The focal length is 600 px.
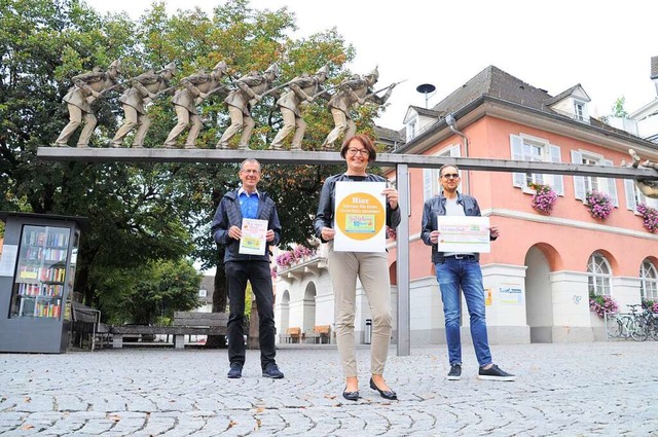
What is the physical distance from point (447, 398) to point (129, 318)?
157ft

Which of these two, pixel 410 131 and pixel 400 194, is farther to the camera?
pixel 410 131

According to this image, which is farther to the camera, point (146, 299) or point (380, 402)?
point (146, 299)

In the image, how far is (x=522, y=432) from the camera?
3.34m

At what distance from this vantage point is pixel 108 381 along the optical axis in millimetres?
5863

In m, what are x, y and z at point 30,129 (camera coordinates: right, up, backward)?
(-7.98, 2.39, -16.02)

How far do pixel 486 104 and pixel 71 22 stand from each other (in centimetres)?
1408

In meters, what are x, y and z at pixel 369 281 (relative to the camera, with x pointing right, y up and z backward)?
(0.32, -0.49, -4.69)

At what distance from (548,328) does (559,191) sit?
5.25m

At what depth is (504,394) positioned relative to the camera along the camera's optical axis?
4801 millimetres

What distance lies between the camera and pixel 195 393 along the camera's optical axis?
489 cm

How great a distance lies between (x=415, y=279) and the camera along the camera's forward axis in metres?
24.9

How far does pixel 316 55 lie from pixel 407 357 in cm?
1260

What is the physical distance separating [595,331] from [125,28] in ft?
64.1

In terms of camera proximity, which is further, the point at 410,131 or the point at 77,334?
the point at 410,131

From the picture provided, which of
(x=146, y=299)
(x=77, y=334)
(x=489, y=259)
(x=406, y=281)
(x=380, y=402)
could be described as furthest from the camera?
(x=146, y=299)

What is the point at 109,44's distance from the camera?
17.9 meters

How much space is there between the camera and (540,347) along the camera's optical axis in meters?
16.0

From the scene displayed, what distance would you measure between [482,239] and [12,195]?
15118mm

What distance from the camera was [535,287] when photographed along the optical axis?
23703 millimetres

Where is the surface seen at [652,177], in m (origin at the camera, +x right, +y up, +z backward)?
(6.17, 0.78, -11.44)

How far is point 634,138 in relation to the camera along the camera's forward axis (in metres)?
26.8

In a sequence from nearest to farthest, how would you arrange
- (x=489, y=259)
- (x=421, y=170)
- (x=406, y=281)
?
(x=406, y=281)
(x=489, y=259)
(x=421, y=170)
